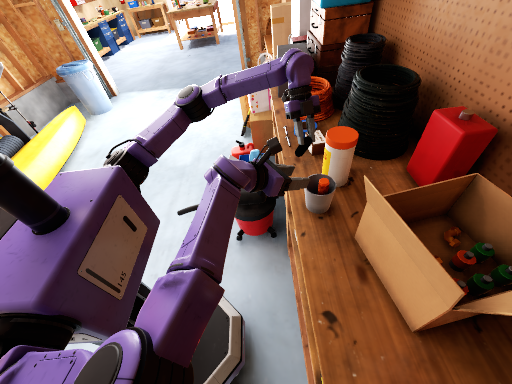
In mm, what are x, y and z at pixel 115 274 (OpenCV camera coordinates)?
(-313, 184, 500)

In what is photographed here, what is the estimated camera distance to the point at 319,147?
93.8 cm

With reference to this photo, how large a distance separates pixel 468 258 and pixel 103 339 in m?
0.857

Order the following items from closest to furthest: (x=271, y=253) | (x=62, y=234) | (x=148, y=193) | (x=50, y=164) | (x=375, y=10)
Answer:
(x=62, y=234)
(x=375, y=10)
(x=271, y=253)
(x=148, y=193)
(x=50, y=164)

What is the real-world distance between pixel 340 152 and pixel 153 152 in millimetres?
578

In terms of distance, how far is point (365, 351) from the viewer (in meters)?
0.489

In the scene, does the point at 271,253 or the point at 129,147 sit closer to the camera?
the point at 129,147

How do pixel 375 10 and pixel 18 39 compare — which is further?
pixel 18 39

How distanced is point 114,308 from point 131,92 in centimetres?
520.6

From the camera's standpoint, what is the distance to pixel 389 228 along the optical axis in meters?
0.489

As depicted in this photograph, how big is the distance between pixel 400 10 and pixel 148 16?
10718 mm

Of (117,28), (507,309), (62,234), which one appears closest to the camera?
(507,309)

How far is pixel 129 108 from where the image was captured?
4.038 m

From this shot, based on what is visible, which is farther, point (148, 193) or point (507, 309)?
point (148, 193)

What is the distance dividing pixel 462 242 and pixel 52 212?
985 mm

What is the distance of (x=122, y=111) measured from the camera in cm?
398.3

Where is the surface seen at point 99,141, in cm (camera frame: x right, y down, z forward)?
(-231.7, -74.8, 332.4)

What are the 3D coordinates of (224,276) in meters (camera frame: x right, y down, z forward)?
(-0.234, 0.627, 1.665)

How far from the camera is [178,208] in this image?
7.207ft

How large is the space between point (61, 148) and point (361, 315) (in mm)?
3848

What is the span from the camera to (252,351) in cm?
132.7

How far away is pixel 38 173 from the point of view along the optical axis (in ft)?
8.496

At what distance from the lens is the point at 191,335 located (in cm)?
24.5
